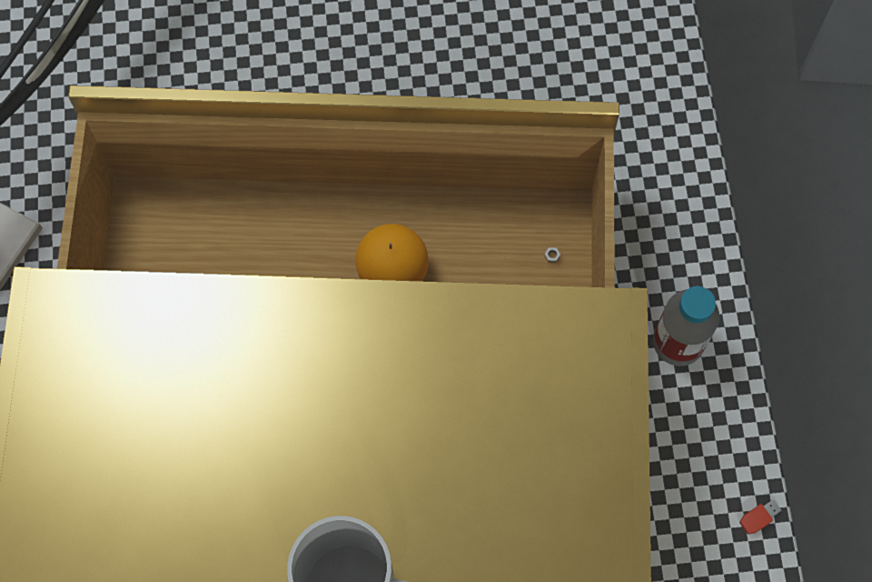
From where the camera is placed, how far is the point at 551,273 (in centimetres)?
135.6

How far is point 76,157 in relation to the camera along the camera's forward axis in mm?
1267

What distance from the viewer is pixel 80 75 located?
1.45m

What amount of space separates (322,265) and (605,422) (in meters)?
0.35

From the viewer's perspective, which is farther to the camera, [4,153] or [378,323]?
[4,153]

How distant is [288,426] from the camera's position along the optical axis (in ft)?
3.73

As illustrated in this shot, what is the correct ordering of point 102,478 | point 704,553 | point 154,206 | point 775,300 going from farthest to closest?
point 775,300 → point 154,206 → point 704,553 → point 102,478

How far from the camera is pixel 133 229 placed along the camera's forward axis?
54.06 inches

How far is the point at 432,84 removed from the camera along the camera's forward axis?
1443mm

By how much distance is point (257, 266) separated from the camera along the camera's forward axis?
135.9 centimetres

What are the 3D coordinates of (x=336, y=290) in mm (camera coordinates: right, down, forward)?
(-82, 0, 1177)

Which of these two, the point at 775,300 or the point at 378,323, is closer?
the point at 378,323

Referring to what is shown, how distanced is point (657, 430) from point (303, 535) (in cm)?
44.0

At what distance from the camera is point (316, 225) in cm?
137.4

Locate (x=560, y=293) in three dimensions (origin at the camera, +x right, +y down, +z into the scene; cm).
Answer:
(10.3, 0.2, 117.5)

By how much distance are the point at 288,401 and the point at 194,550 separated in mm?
137

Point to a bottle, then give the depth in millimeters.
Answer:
(686, 326), 1259 millimeters

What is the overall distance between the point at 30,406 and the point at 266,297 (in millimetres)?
207
